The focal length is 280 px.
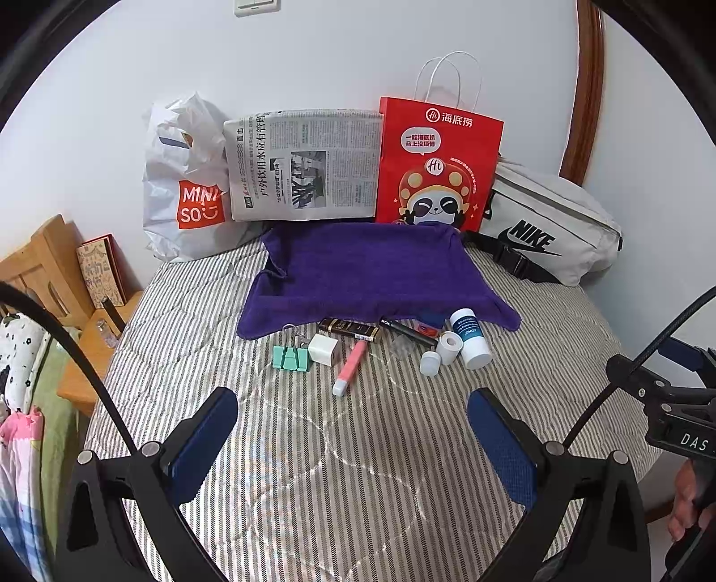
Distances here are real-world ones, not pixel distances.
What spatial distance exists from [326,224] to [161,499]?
18.89 inches

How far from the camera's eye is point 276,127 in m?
0.364

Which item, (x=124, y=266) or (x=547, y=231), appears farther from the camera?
(x=124, y=266)

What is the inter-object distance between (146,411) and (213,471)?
0.396 ft

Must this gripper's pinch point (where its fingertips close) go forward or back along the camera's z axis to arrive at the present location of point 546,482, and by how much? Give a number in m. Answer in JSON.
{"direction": "back", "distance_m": 0.080}

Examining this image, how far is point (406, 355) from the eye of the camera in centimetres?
32.7

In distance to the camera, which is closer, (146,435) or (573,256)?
(146,435)

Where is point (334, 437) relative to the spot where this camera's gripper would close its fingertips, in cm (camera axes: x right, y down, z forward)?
(-1.9, 8.9, 11.9)

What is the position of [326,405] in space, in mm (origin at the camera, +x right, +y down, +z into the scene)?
(-29, 99, 274)

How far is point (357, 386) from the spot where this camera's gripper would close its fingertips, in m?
0.170

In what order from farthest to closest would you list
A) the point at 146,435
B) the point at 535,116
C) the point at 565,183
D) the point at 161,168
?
the point at 535,116
the point at 565,183
the point at 161,168
the point at 146,435

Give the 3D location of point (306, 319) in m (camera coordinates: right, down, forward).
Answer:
(-0.060, 0.012, 0.351)

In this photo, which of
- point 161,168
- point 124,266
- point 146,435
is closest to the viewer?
point 146,435

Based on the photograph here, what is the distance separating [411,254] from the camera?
1.577ft

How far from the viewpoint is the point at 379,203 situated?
1.571ft

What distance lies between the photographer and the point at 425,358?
301 millimetres

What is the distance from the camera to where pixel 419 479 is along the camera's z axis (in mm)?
219

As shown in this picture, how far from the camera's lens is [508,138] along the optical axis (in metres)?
0.470

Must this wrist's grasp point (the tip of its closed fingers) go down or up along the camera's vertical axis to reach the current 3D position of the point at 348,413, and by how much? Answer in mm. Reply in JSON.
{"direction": "down", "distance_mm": 72}

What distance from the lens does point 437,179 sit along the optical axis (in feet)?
1.460

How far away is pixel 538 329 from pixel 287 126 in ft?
1.711

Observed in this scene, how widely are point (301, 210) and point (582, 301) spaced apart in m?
0.590

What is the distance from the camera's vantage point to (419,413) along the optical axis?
0.271 metres

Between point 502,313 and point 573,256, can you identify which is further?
point 573,256

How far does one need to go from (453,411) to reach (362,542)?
6.57 inches

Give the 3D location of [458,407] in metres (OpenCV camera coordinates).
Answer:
(0.117, 0.107, 0.275)

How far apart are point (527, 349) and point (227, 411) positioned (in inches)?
15.13
